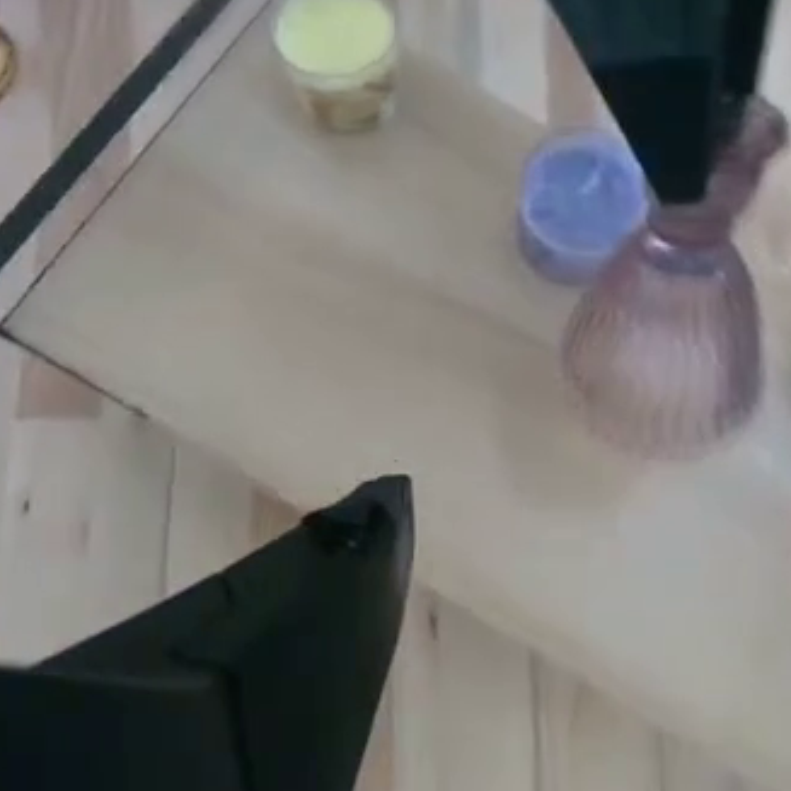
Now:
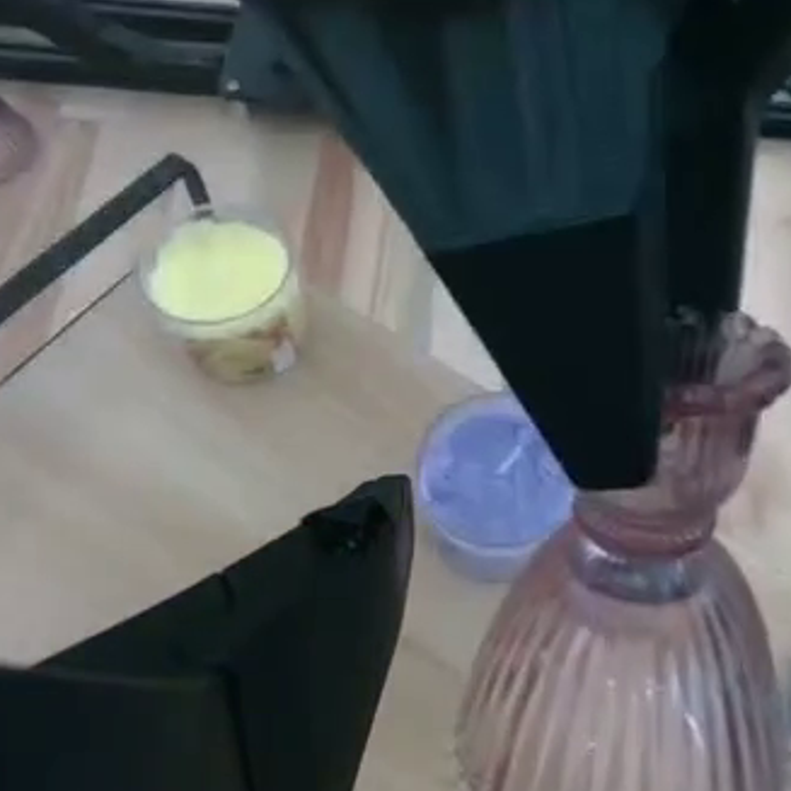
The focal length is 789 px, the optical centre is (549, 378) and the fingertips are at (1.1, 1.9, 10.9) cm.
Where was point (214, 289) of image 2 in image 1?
[332, 46]
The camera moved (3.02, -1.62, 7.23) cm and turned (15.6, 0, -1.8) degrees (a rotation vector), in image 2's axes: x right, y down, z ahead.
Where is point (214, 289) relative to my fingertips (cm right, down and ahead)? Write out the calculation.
Match in image 1: (332, 46)
Lens distortion: small
With the camera's turn undone = (332, 46) rotated by (-15.6, 0, 1.8) degrees = (354, 272)
Shift in x = 354 − 214 = 140 px
Pixels from centre = 354 − 549 = -195 px
Depth = (focal length × move right − pixels from centre × move ahead) ÷ shift = (789 × 3.02 − (-195) × 7.23) ÷ 140 = (2382.78 − (-1409.85)) ÷ 140 = 3792.63 ÷ 140 = 27.1 cm
Right of the camera = (x − centre x) × depth ÷ focal length = (214 − 549) × 27.1 ÷ 789 = -11.5 cm
Down from the camera = (y − centre y) × depth ÷ focal length = (289 − 378) × 27.1 ÷ 789 = -3.1 cm
Offset = (right, down, depth) − fingertips = (-11.5, -3.1, 27.1) − (1.1, 1.9, 10.9) = (-12.6, -5.0, 16.2) cm
Would closing now pinch that exact spot? no
